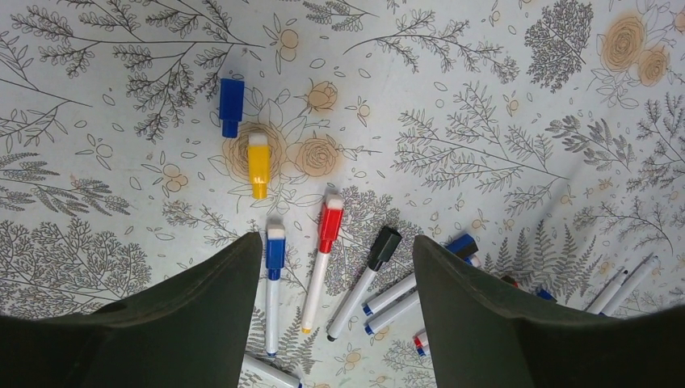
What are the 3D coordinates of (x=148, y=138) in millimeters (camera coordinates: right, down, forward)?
(-115, -35, 203)

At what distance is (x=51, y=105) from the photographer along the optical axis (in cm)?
18.5

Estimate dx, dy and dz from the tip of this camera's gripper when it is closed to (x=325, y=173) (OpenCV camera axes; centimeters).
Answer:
(-1.1, -3.6, 8.9)

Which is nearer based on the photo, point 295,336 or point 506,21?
point 506,21

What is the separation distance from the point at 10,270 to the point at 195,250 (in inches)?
4.11

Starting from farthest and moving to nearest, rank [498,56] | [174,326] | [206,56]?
[498,56]
[206,56]
[174,326]

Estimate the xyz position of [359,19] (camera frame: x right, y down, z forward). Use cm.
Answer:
(0.9, -10.8, 21.0)

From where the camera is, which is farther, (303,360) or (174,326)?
(303,360)

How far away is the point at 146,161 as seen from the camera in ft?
0.679

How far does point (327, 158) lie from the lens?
235mm

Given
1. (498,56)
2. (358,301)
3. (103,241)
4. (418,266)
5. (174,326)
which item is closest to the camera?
(174,326)

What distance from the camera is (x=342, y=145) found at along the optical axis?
0.235m

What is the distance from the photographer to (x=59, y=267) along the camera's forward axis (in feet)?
0.705

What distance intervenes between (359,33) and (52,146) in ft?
0.619

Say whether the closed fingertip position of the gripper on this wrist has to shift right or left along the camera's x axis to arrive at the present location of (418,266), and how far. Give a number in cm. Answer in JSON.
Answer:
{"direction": "right", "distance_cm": 3.2}

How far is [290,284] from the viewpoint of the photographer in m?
0.261

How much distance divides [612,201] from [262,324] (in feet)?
1.087

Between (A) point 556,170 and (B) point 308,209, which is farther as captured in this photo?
(A) point 556,170

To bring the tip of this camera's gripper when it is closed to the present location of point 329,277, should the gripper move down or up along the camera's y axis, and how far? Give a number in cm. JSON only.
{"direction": "down", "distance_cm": 4.3}

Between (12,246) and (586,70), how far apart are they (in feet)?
1.340

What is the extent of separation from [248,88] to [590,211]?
315 mm

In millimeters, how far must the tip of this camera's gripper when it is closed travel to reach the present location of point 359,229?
112

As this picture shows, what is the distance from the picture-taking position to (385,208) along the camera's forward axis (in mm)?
260

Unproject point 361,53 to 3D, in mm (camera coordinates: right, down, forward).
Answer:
(11, -91, 218)

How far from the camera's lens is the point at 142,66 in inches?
7.48

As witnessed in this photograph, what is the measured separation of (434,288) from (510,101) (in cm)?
19.7

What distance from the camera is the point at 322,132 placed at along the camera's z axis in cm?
22.8
